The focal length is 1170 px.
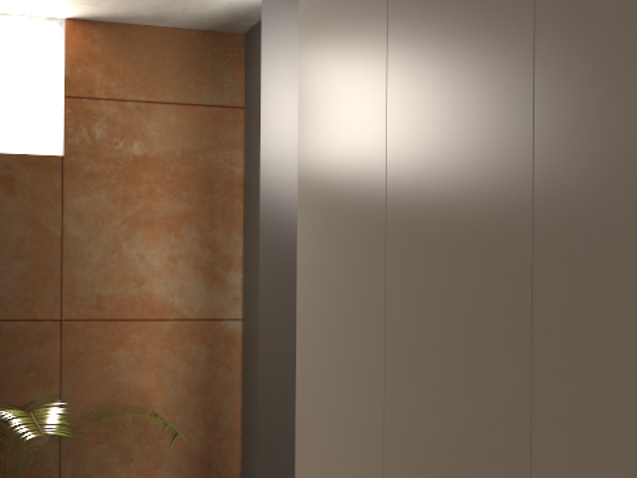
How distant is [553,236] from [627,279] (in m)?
0.27

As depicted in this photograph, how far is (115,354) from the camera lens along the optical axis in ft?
17.0

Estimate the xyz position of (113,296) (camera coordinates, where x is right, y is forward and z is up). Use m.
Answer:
(-0.90, 5.19, -0.26)

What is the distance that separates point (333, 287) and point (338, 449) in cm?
47

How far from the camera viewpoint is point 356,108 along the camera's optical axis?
10.7ft

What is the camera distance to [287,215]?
435 centimetres

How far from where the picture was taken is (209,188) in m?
5.34

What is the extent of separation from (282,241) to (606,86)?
2460 mm

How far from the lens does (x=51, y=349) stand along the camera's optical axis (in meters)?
5.10

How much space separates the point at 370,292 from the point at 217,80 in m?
2.48

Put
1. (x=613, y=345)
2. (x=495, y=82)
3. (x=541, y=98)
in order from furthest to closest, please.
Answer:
(x=495, y=82), (x=541, y=98), (x=613, y=345)

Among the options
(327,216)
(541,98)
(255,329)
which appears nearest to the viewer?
(541,98)

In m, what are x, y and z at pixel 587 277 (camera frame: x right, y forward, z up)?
(0.48, 2.06, -0.07)

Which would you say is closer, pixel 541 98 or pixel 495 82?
pixel 541 98

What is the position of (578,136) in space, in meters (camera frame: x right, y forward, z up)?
(0.47, 2.10, 0.19)

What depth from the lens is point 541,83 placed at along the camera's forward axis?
7.36 feet

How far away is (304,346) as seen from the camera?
3.68m

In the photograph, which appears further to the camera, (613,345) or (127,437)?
(127,437)

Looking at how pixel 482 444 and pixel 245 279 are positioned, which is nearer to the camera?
pixel 482 444

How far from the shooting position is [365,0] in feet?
10.5

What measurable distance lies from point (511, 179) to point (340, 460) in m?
1.28

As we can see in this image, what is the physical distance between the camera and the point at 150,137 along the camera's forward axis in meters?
5.27

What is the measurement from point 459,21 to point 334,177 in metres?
0.91
